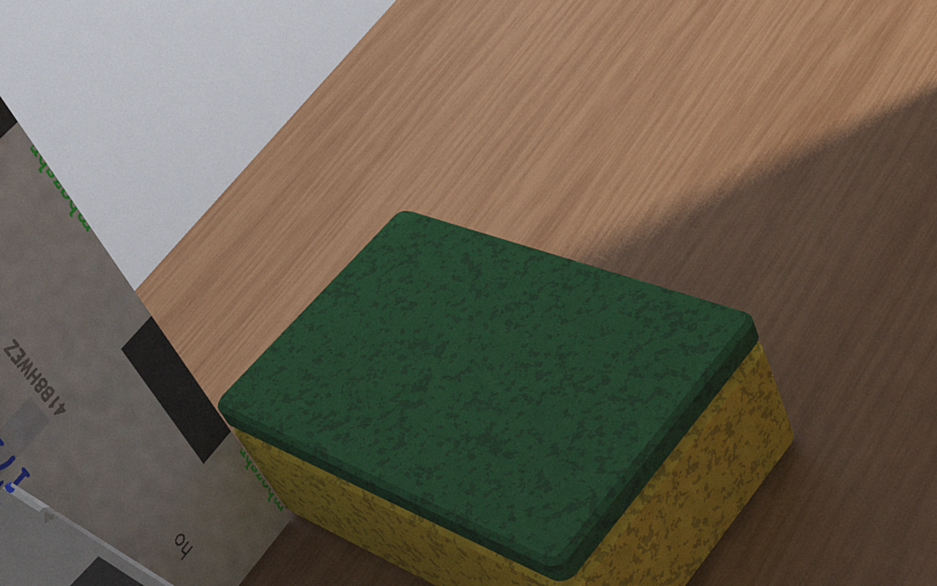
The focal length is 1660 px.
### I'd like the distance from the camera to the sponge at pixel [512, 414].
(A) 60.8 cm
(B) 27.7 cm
B

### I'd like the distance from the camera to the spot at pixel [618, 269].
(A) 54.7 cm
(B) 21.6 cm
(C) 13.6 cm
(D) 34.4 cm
D

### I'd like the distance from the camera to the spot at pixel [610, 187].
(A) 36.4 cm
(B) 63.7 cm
A

